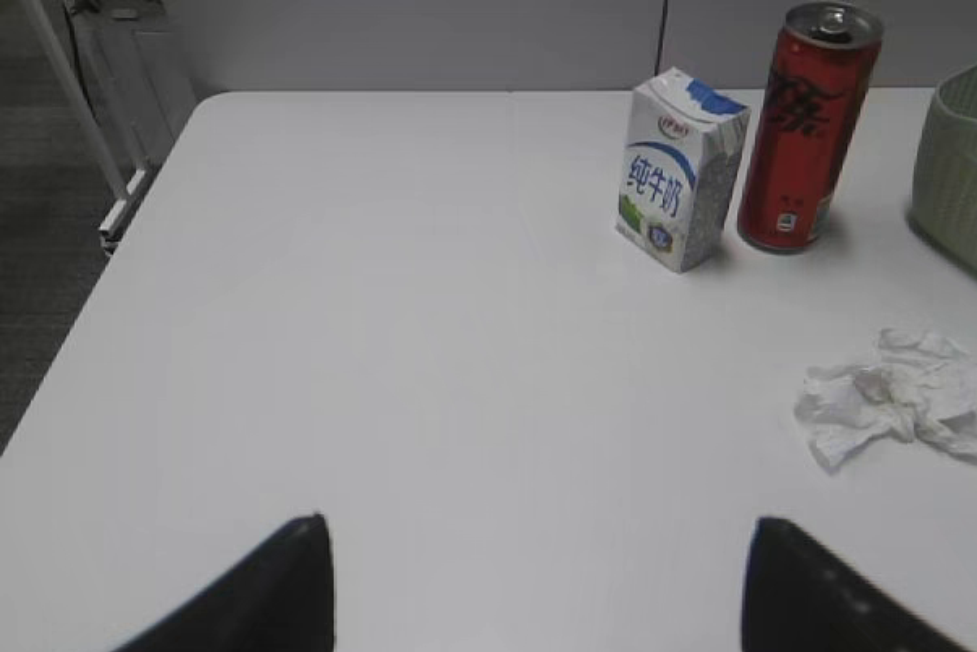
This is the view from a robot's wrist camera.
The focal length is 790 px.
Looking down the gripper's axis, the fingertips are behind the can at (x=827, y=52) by 36.5 cm.
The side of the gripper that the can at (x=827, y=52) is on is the right.
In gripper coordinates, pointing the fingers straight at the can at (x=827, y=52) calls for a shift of 16.0 cm to the right and 8.0 cm up.
